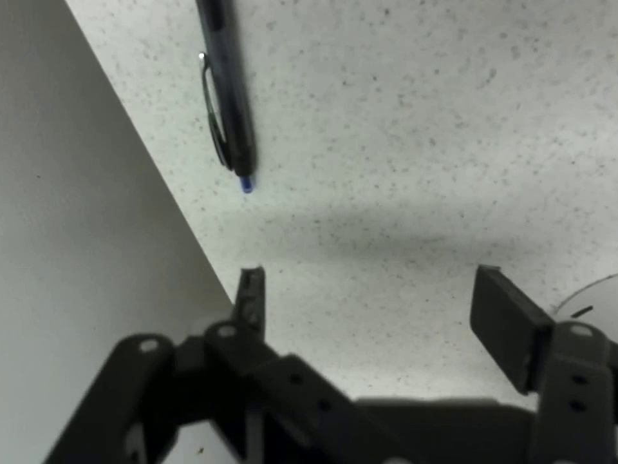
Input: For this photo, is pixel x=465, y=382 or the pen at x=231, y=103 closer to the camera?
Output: pen at x=231, y=103
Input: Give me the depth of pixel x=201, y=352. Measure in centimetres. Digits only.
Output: 11.6
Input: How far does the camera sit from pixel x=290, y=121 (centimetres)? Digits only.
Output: 18.0
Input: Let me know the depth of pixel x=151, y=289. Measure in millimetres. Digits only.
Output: 312
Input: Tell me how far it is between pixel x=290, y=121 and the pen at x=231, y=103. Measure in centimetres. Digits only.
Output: 2.3
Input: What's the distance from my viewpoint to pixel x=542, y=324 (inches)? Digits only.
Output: 5.1
